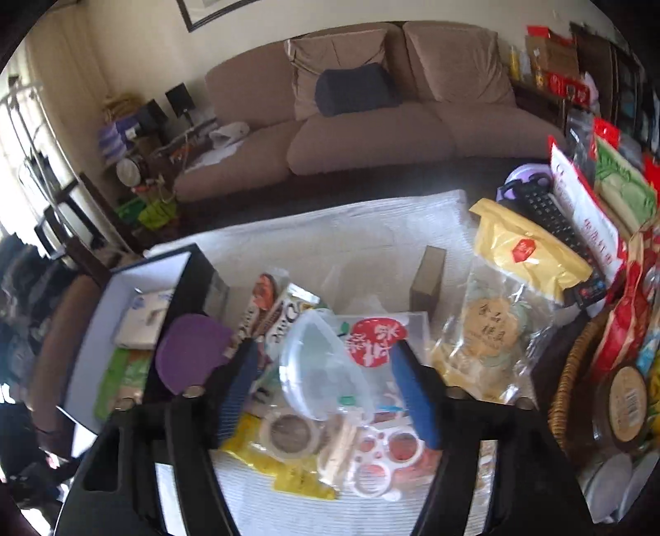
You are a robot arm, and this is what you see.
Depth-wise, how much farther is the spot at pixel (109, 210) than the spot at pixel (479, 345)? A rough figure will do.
79 centimetres.
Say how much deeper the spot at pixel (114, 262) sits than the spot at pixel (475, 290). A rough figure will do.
79 centimetres.
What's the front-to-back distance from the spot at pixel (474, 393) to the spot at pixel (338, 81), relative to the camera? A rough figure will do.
73 centimetres.
